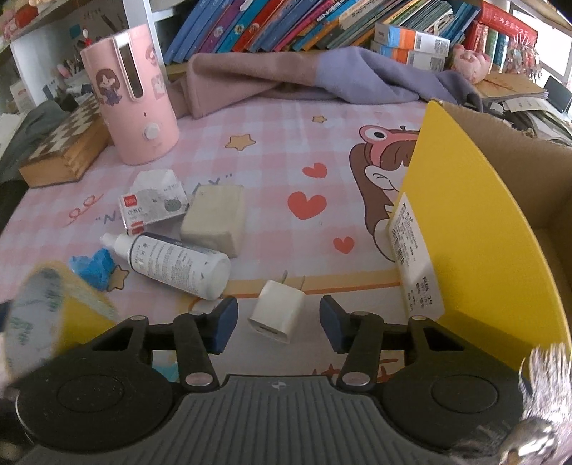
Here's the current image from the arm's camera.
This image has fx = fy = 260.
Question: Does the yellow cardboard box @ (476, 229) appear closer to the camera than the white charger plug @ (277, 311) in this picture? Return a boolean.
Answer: True

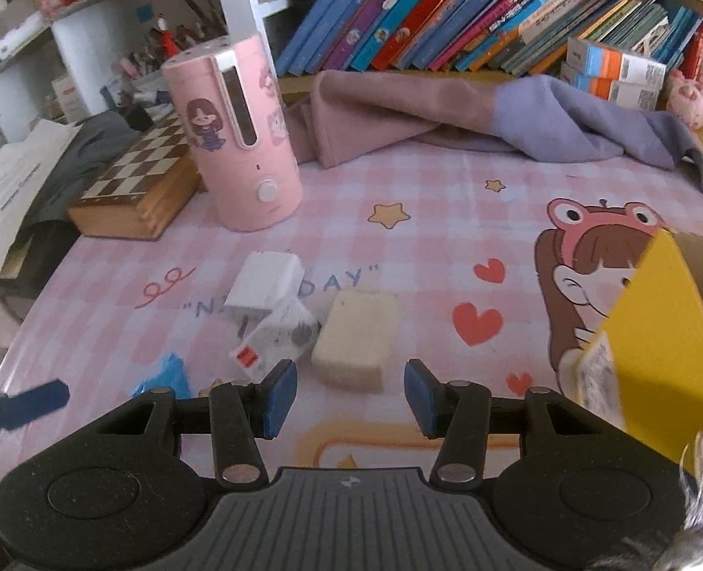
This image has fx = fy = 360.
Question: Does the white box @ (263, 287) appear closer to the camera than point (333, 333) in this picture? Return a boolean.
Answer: False

